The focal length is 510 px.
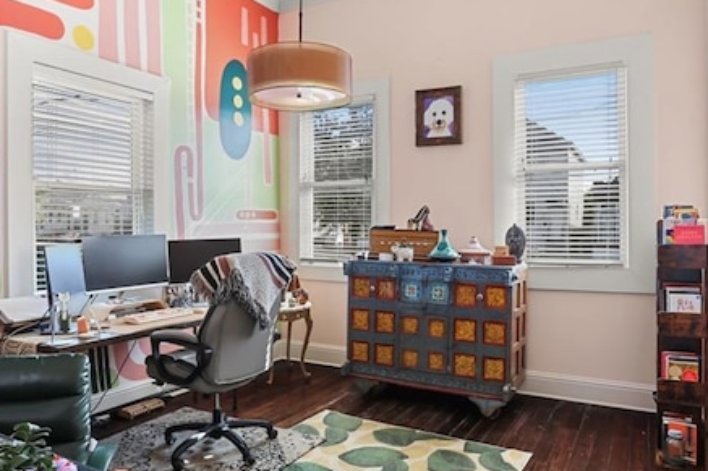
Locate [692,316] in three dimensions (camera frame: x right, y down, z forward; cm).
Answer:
(180, 43, 263)

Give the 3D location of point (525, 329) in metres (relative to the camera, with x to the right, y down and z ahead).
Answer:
(1.30, 0.71, 3.80)

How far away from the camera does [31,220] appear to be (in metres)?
3.23

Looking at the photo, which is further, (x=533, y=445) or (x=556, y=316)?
(x=556, y=316)

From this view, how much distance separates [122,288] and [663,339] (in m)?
3.26

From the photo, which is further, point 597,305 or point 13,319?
point 597,305

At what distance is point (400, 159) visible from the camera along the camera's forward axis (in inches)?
174

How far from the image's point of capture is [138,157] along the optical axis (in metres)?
3.93

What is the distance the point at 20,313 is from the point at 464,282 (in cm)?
267

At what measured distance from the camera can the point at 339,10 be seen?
186 inches

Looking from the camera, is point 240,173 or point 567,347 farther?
point 240,173

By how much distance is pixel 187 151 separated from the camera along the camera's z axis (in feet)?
13.7

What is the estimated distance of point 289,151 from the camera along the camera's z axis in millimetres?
5016

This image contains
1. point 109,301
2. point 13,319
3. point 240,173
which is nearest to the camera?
point 13,319

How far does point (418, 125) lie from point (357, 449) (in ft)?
8.49

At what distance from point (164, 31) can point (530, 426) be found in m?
3.88

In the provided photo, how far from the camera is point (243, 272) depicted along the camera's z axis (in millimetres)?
2673

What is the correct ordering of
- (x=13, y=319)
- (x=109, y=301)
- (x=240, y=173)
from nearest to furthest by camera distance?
(x=13, y=319), (x=109, y=301), (x=240, y=173)

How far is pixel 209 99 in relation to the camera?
439 cm

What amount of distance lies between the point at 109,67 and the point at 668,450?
4.16m

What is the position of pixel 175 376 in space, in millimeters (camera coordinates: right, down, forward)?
(-957, 764, 2821)

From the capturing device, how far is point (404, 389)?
402 cm

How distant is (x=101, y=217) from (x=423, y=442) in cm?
266
